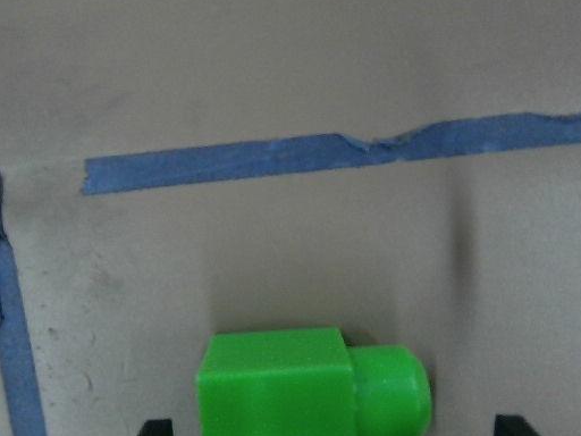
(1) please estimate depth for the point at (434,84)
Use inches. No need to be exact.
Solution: 6
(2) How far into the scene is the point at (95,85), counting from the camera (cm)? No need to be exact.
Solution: 15
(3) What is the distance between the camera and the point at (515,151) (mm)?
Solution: 150
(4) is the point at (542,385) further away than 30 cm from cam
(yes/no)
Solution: no
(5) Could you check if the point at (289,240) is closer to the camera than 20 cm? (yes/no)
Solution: yes
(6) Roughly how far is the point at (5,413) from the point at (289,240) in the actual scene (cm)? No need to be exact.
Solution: 10
